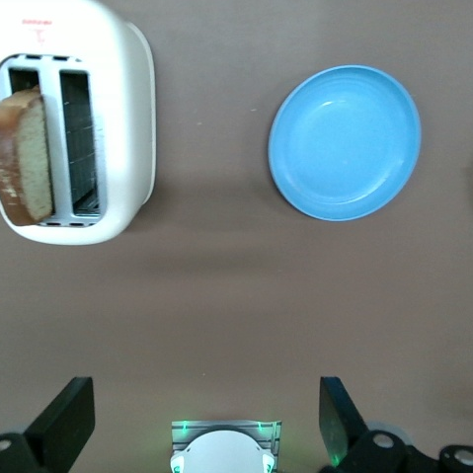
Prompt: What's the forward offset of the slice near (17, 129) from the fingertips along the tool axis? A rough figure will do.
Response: 5 in in the pointing direction.

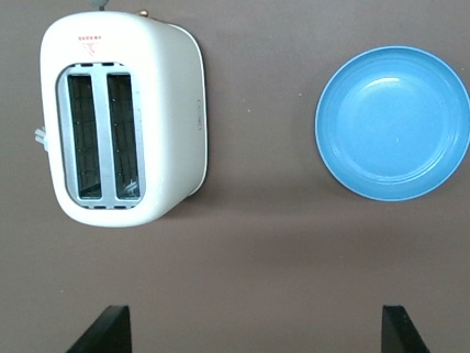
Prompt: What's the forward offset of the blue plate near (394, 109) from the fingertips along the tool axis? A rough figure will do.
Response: 16 in in the pointing direction.

